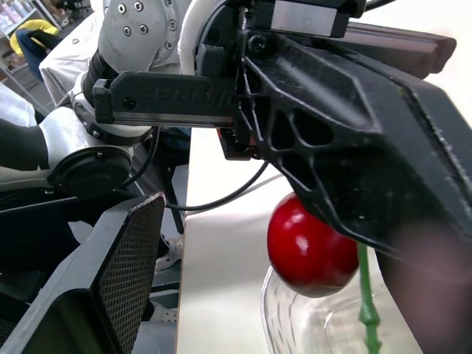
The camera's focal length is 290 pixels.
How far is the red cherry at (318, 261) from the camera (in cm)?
8.7
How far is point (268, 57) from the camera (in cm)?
7.6
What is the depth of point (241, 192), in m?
0.328
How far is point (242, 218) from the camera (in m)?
0.305
